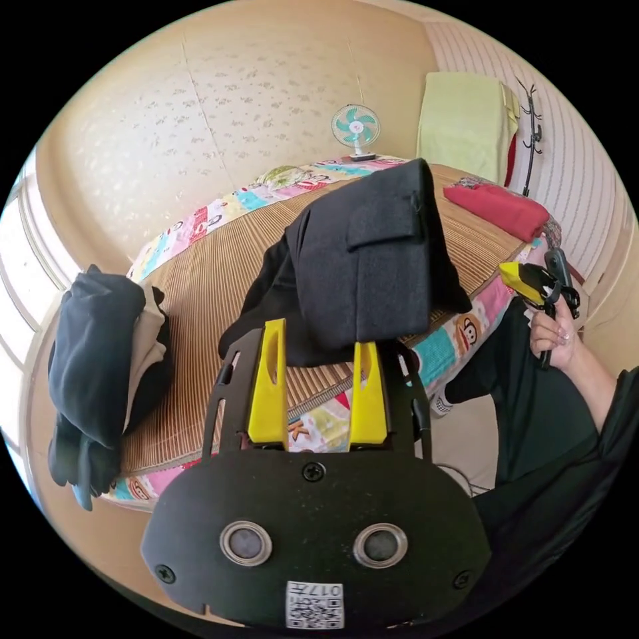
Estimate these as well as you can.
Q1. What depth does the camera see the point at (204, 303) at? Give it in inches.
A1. About 16.0 inches.

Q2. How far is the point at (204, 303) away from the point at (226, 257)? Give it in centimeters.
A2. About 18.6 centimeters.

